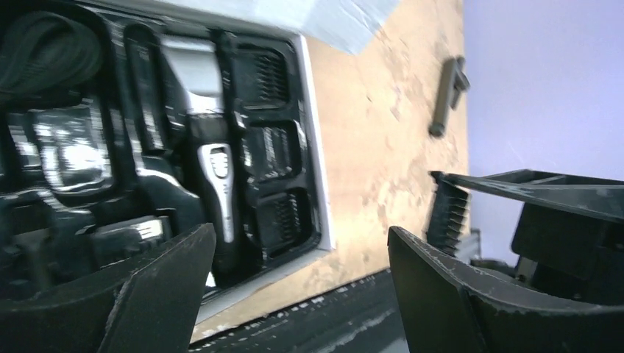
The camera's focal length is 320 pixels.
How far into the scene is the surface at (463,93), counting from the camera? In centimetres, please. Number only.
77.4
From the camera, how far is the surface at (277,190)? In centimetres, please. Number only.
27.1
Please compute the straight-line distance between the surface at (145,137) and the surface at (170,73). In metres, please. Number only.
0.048
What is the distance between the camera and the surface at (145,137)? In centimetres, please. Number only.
19.5
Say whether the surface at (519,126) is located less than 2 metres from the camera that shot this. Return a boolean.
true
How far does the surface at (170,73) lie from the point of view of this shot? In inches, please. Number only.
8.3
